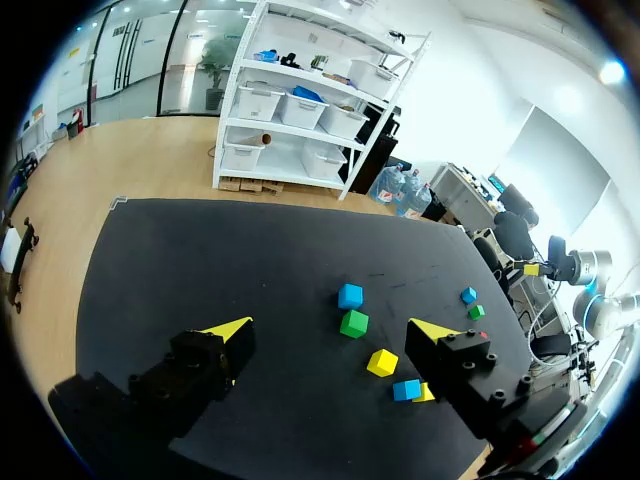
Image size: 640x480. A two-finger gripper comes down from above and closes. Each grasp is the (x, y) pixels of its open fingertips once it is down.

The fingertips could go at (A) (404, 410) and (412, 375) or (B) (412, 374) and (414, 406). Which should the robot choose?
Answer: A

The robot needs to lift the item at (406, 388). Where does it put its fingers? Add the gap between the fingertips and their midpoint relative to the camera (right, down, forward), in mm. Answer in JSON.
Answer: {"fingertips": [[399, 372], [405, 409]], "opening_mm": 65, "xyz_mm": [112, 226, 252]}

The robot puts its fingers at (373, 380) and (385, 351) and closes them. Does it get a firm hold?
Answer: Yes

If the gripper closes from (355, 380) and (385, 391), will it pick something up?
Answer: No

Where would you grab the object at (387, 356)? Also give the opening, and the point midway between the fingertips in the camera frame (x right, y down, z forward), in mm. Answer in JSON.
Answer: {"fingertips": [[357, 374], [396, 353]], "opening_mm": 82, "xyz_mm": [74, 179, 275]}

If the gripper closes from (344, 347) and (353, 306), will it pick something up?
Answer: No

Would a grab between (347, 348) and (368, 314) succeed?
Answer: Yes

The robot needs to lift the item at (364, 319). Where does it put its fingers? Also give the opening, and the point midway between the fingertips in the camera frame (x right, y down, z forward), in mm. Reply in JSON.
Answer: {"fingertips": [[344, 312], [358, 341]], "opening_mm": 51, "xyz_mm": [33, 125, 304]}

